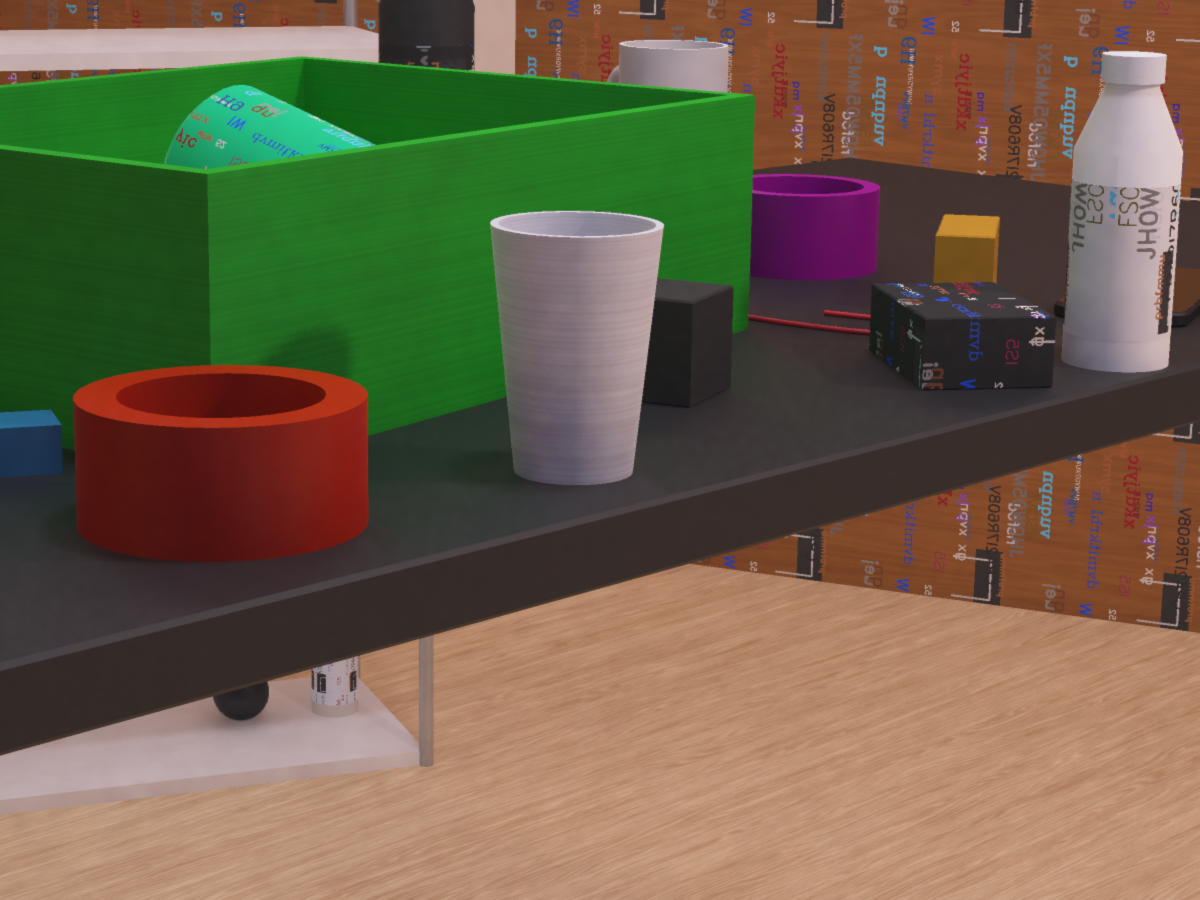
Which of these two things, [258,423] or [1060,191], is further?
[1060,191]

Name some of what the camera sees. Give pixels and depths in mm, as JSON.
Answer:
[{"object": "bottle", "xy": [1123, 223], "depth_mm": 1244}, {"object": "cup", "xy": [575, 338], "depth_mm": 1011}]

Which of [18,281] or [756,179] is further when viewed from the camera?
[756,179]

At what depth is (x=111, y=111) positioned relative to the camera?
4.455 ft

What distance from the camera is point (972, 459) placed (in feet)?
3.797

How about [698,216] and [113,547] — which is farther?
[698,216]

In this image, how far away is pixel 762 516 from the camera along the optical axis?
1.058 m

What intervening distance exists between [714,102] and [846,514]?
11.05 inches

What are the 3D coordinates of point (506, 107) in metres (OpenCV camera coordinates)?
(-0.050, -0.182, 1.400)

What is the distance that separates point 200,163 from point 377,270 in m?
0.188

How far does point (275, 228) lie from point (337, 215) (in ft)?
0.124

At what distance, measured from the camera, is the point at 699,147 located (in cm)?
128.7

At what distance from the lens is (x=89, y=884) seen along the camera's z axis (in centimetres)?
267.0

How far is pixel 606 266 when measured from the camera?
1003 mm

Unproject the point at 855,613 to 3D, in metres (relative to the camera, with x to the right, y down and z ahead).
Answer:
(0.352, 0.226, 3.627)

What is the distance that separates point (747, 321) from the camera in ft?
4.426

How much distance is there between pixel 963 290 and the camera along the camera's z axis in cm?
127.6

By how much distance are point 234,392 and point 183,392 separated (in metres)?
0.019
